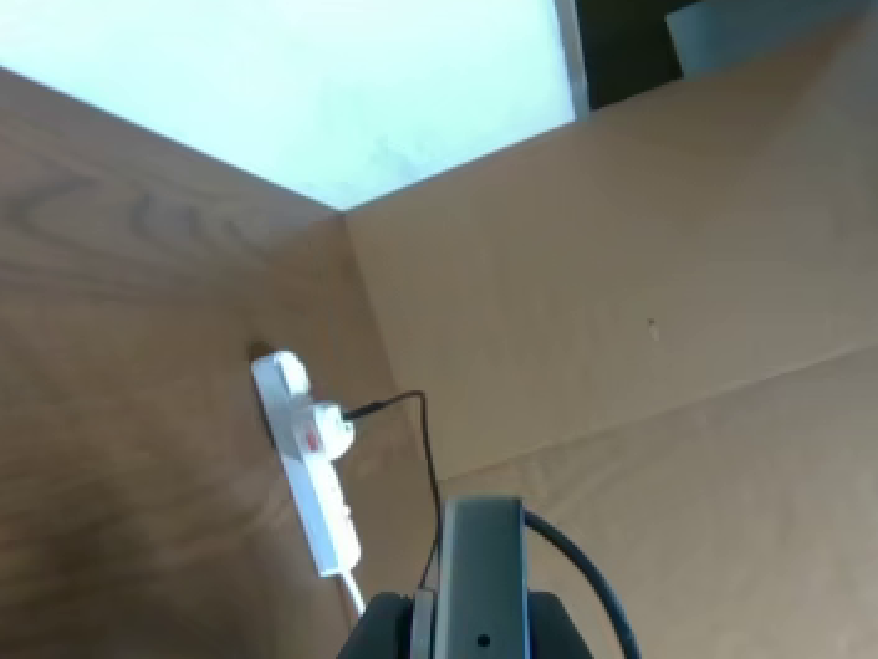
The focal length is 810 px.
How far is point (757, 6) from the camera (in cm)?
102.6
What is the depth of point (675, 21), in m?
1.05
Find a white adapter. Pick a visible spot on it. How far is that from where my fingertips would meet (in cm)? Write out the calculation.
Where the fingertips would meet: at (466, 637), depth ≈ 9.5 cm
White adapter: at (309, 428), depth ≈ 70.4 cm
Forward = object depth − fingertip depth = 70.4 − 9.5 = 60.9 cm
Right of the fingertips ≈ -14.3 cm
Down from the fingertips ≈ 3.4 cm
Straight-line distance = √(forward² + right² + down²) = √(60.9² + (-14.3)² + 3.4²) = 62.6 cm
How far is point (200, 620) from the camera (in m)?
0.54
